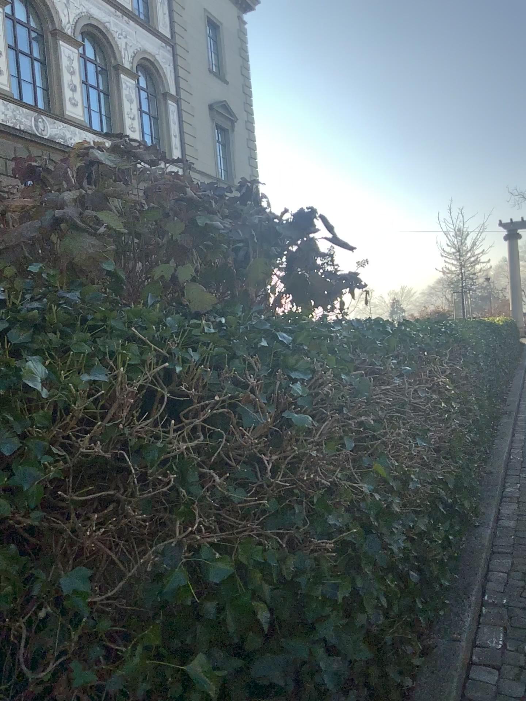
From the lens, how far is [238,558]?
1.36 meters

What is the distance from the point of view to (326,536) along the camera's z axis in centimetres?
166

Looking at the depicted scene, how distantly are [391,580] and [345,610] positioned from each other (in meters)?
0.42

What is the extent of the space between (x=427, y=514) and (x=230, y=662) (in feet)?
5.27

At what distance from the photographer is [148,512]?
4.69 ft

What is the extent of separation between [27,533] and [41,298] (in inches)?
24.3

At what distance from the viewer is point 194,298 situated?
6.53 ft

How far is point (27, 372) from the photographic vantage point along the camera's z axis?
1.28 m

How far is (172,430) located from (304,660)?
67 cm

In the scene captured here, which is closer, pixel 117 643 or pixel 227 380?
pixel 117 643

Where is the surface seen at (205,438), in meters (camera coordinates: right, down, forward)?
(-0.17, 0.29, 1.74)

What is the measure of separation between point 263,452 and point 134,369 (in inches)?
18.4

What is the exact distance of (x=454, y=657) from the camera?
2.55m

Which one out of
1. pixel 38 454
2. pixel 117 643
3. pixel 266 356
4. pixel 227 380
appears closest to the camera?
pixel 38 454

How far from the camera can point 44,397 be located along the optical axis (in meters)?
1.27

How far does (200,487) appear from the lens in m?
1.56

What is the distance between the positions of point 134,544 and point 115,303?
730mm

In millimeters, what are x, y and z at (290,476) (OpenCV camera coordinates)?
(86, 403, 1752)

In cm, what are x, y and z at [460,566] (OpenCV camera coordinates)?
(116, 131, 341)

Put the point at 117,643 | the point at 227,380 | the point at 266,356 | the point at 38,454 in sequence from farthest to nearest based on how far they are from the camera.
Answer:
the point at 266,356 > the point at 227,380 > the point at 117,643 > the point at 38,454

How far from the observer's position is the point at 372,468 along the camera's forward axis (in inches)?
78.2
